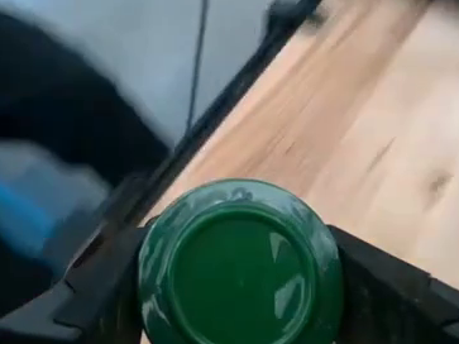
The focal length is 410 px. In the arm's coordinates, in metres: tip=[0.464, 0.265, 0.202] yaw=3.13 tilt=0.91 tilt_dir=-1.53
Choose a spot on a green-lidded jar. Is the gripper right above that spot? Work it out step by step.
Green-lidded jar: pixel (240, 280)
Where the gripper would land: (232, 250)
Error right in the image ~ 0.000 m
Error up in the image ~ -0.016 m
Image right, in the arm's axes = (cos(yaw), sin(yaw)) = (cos(3.13), sin(3.13)) = (-1.000, 0.012)
Image up, in the arm's axes = (-sin(yaw), cos(yaw)) = (-0.012, -1.000)
Move = error right * image right + error up * image up = 0.000 * (-1.000, 0.012) + (-0.016) * (-0.012, -1.000) = (0.000, 0.016) m
New position = tip + move = (0.464, 0.265) + (0.000, 0.016) = (0.464, 0.281) m
Distance to move = sqrt(0.000**2 + 0.016**2) = 0.016 m
Lined up (within 0.02 m)? 0.016 < 0.02, so yes
